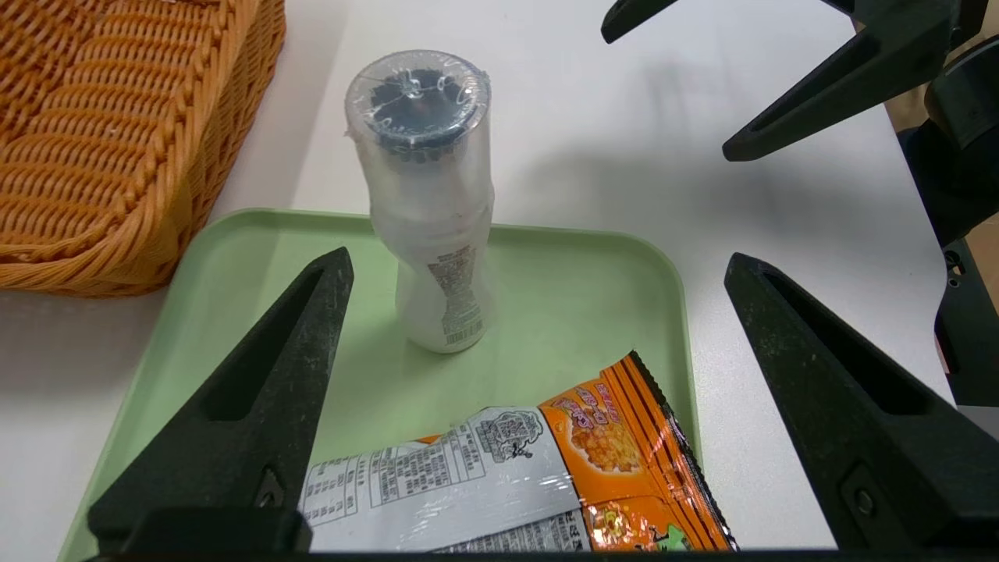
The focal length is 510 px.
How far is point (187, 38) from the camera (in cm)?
34.3
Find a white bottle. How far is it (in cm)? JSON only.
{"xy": [436, 235], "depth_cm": 15.9}
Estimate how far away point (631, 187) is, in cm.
31.4
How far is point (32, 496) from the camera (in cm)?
22.3
